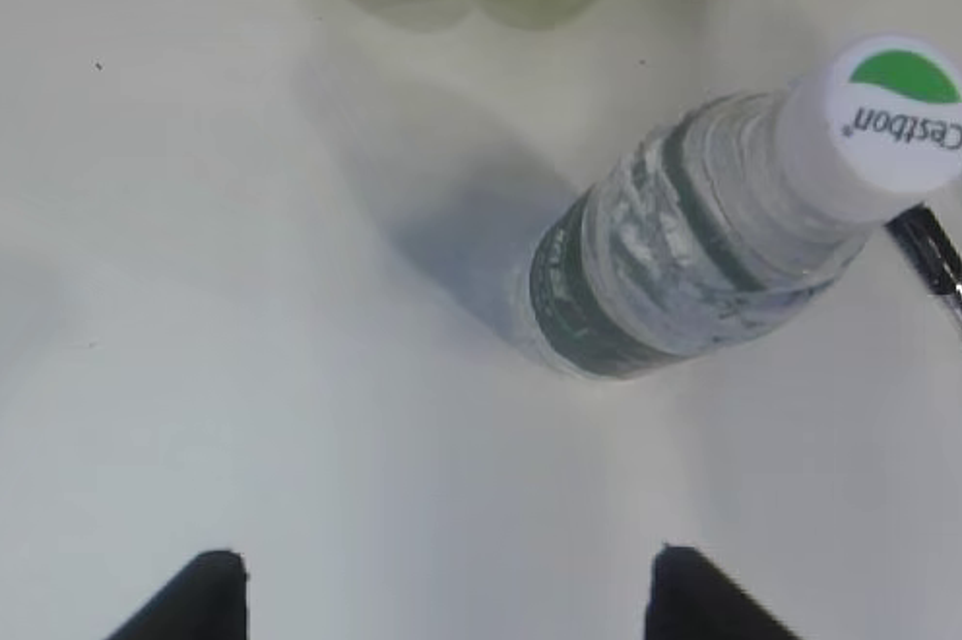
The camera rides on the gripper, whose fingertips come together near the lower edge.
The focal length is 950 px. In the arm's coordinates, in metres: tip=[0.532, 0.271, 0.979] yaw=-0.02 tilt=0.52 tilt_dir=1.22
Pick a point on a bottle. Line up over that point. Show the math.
Bottle: pixel (743, 208)
Spot straight below the gripper: (330, 534)
Offset right in the picture ≈ 0.073 m
Offset up in the picture ≈ 0.073 m
Picture right, in the arm's axes = (cos(yaw), sin(yaw)) = (cos(-0.02), sin(-0.02)) = (1.000, -0.020)
Picture up, in the arm's axes = (-sin(yaw), cos(yaw)) = (0.020, 1.000)
Move = offset right × picture right + offset up × picture up = 0.073 × (1.000, -0.020) + 0.073 × (0.020, 1.000) = (0.074, 0.072) m
New position = tip + move = (0.532, 0.271) + (0.074, 0.072) = (0.606, 0.343) m
Distance to move = √(0.074² + 0.072²) = 0.103 m
Lined up before moving (within 0.02 m)? 0.103 ≥ 0.02, so no
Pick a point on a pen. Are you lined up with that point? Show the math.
Pen: pixel (920, 233)
Spot straight below the gripper: (330, 534)
Offset right in the picture ≈ 0.217 m
Offset up in the picture ≈ 0.110 m
Picture right, in the arm's axes = (cos(yaw), sin(yaw)) = (cos(-0.02), sin(-0.02)) = (1.000, -0.020)
Picture up, in the arm's axes = (-sin(yaw), cos(yaw)) = (0.020, 1.000)
Move = offset right × picture right + offset up × picture up = 0.217 × (1.000, -0.020) + 0.110 × (0.020, 1.000) = (0.219, 0.106) m
New position = tip + move = (0.532, 0.271) + (0.219, 0.106) = (0.751, 0.377) m
Distance to move = √(0.219² + 0.106²) = 0.243 m
Lined up (within 0.02 m)? 0.243 ≥ 0.02, so no
